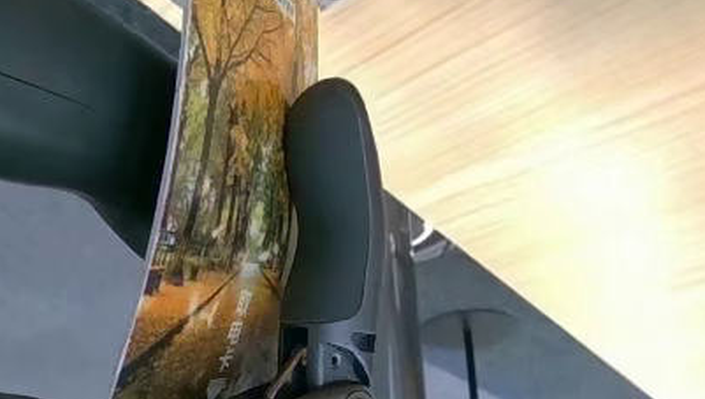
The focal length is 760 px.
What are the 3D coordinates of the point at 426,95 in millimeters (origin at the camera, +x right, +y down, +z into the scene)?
(23, -33, 249)

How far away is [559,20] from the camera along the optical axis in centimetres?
22.7

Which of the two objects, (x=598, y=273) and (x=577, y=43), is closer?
(x=577, y=43)

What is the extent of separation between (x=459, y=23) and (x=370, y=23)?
0.026m

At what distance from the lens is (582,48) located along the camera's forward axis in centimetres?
23.5

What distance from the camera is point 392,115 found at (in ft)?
0.843

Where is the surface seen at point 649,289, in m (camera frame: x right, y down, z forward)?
(0.137, 0.042, 0.364)

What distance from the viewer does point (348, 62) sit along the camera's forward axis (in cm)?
23.7

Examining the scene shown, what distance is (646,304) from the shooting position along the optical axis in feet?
1.242

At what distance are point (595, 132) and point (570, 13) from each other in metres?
0.057

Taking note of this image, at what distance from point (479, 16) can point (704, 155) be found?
0.111 metres

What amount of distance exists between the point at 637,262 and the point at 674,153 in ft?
0.253

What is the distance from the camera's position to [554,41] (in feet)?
0.765

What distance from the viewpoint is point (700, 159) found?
284 mm

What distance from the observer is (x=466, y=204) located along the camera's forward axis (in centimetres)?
30.1

